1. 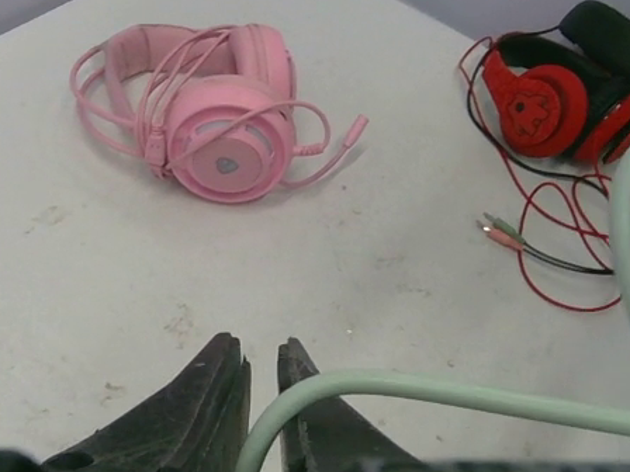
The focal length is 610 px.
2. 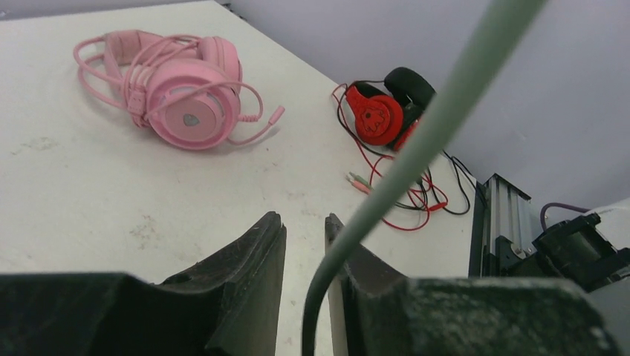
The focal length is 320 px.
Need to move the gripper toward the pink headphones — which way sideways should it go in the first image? left
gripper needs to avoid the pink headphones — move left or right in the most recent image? right
